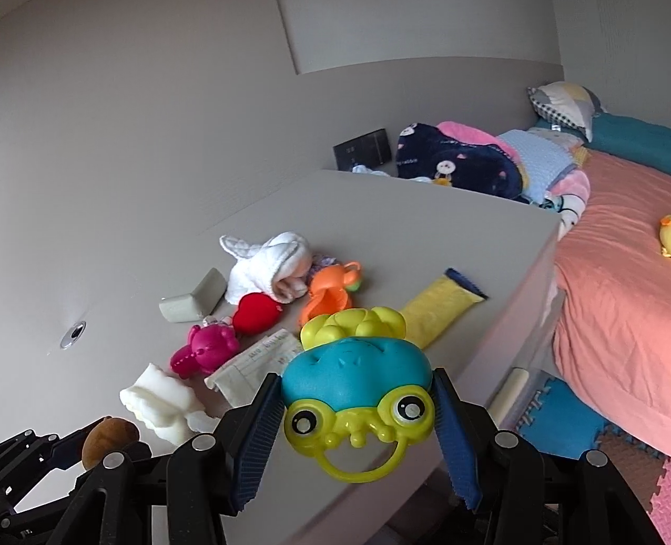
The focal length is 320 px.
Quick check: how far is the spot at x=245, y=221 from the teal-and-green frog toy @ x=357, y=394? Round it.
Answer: About 0.48 m
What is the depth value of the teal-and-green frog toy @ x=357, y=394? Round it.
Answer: About 0.10 m
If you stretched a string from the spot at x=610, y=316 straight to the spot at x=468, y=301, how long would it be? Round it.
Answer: About 0.62 m
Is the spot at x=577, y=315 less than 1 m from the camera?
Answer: Yes
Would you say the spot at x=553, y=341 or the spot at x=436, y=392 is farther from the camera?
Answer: The spot at x=553, y=341
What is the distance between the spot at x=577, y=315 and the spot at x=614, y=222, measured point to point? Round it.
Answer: About 0.40 m
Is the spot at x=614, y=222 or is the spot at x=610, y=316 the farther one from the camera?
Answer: The spot at x=614, y=222
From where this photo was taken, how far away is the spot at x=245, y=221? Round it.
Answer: About 0.54 m
